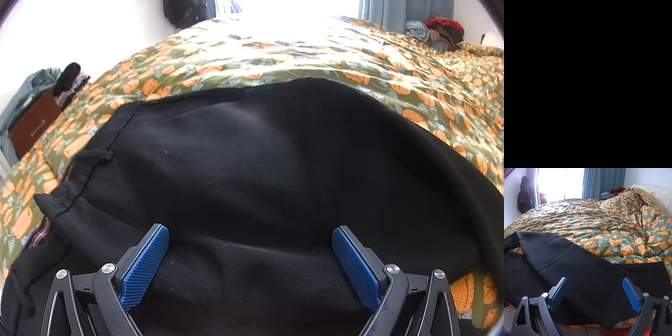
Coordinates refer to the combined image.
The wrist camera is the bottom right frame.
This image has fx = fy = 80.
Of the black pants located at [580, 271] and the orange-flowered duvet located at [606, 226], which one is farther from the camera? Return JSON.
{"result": "orange-flowered duvet"}
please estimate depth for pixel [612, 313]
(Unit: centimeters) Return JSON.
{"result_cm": 11.2}
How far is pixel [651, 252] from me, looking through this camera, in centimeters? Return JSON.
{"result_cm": 21.8}
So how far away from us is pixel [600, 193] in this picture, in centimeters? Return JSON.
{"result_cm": 180.7}
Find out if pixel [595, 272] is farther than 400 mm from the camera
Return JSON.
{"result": false}
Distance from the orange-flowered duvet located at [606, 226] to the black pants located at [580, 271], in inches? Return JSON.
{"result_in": 12.9}
